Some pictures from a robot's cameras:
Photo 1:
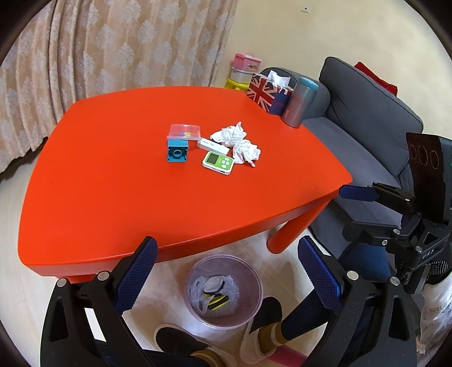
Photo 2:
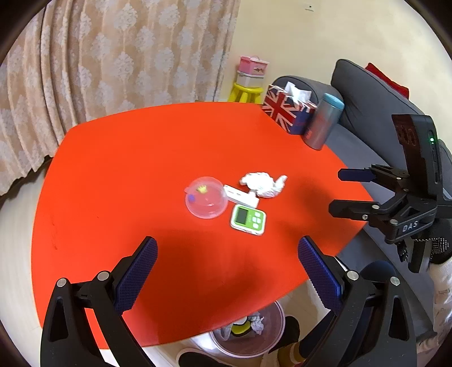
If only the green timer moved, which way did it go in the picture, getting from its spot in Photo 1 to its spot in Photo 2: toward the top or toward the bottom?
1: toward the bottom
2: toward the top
1
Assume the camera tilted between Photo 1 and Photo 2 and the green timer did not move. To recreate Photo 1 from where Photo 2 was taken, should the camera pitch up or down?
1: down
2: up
1
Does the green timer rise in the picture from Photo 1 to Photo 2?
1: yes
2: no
2
